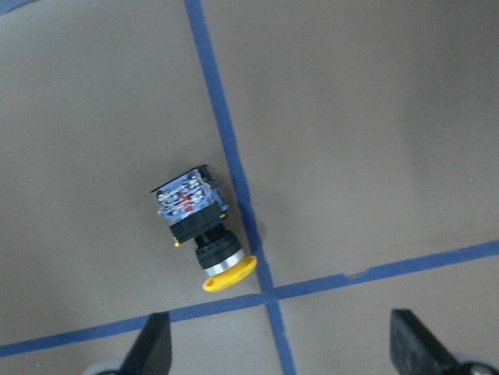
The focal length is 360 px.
Operator: How far ahead of your fingertips is the yellow cap at pixel (231, 276), counting only the way the gripper faces?
Robot: 0.061 meters
Operator: Would you say the yellow cap at pixel (231, 276) is left or right of the gripper?
Robot: left
